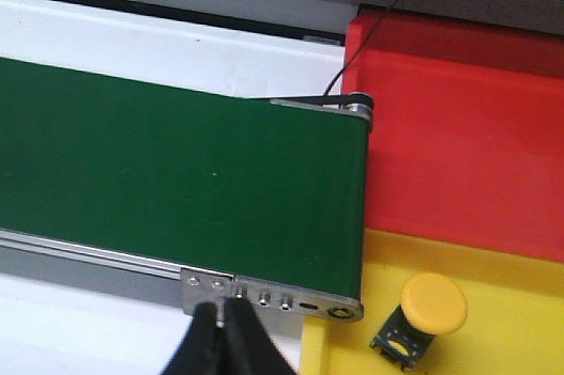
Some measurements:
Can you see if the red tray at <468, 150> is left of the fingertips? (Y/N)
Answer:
N.
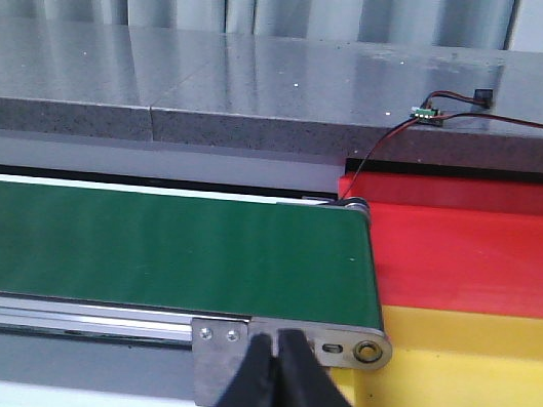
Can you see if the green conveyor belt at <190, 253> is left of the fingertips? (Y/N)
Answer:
Y.
